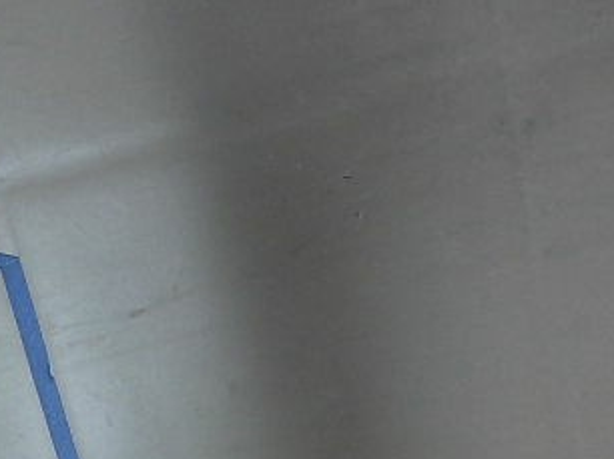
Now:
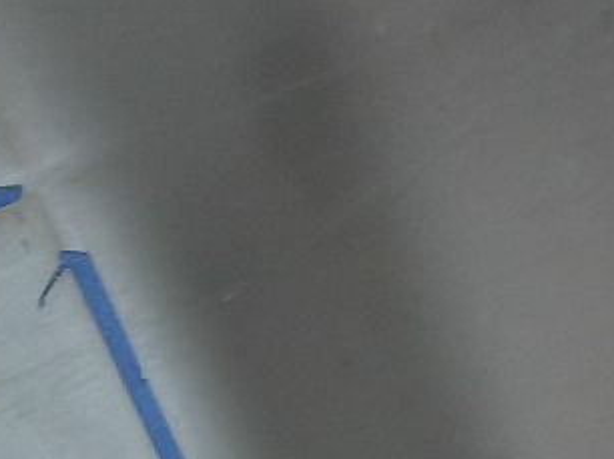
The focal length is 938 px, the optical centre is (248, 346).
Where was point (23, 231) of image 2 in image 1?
out of view
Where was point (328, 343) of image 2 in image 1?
[220, 370]
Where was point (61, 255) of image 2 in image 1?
out of view
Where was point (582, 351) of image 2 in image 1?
[447, 411]
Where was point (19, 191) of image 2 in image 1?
out of view
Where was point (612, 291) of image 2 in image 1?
[478, 361]
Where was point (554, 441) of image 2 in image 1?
out of view
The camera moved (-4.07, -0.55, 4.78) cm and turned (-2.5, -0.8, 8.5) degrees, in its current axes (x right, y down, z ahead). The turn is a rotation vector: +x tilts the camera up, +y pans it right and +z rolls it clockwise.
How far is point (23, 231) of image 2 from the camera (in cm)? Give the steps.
Same point in image 1: out of view, so can't triangulate
Estimated depth: about 38.0 cm
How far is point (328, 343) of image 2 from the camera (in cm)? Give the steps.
Same point in image 1: (220, 370)
Lens distortion: small
With the camera's turn undone = (220, 370) rotated by (2.5, 0.8, -8.5) degrees = (234, 332)
Parallax in x = 234 - 328 = -94 px
Pixels from centre = 234 - 248 = -14 px
Depth = (focal length * move right - pixels from centre * move ahead) / parallax = (938 * (-4.07) - (-14) * 4.78) / (-94) = (-3817.66 - (-66.92)) / (-94) = -3750.74 / (-94) = 39.9 cm
